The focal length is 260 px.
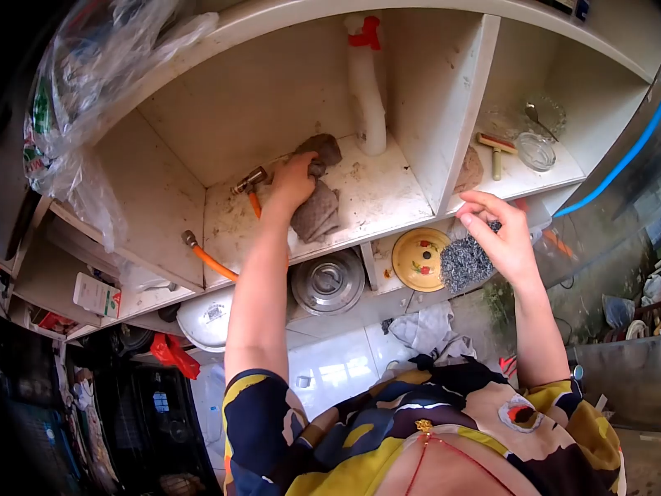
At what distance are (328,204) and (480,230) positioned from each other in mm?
256

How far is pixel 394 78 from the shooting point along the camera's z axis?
1.245 feet

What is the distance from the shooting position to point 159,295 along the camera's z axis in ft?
1.580

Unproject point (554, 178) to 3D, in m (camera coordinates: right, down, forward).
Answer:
(0.497, -0.168, 0.390)

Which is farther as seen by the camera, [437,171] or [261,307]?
[437,171]

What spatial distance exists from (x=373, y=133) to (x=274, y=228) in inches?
10.15

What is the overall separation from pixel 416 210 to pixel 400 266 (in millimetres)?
362

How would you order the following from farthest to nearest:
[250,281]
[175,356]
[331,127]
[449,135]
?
[175,356] > [331,127] > [250,281] > [449,135]

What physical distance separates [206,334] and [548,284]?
5.498 feet

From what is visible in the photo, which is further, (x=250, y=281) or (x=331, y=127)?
(x=331, y=127)

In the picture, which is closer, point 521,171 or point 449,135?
point 449,135

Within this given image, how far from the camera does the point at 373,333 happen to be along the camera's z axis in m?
1.348

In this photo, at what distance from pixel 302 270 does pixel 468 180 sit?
19.12 inches

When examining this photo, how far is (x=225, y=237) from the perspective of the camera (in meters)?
0.495

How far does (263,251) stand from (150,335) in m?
0.726

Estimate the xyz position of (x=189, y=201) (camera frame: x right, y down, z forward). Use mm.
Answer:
(-307, -102, 482)

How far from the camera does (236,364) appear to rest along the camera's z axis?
0.267 m

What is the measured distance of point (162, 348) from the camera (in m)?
0.640

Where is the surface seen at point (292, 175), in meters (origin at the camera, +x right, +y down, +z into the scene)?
(-0.065, -0.120, 0.406)

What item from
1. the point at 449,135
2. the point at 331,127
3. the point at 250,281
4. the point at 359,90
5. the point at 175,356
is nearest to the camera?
the point at 449,135

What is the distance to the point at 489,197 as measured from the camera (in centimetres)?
25.6

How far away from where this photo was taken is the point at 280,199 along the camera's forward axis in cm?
38.1

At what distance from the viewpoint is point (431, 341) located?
3.682 ft
